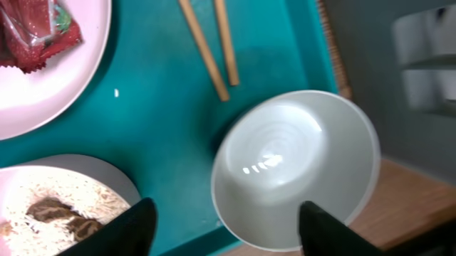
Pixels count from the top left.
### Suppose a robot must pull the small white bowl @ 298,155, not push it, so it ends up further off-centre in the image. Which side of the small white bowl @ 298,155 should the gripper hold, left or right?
right

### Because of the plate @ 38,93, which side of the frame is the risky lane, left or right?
left

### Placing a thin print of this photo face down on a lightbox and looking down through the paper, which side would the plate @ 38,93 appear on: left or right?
right

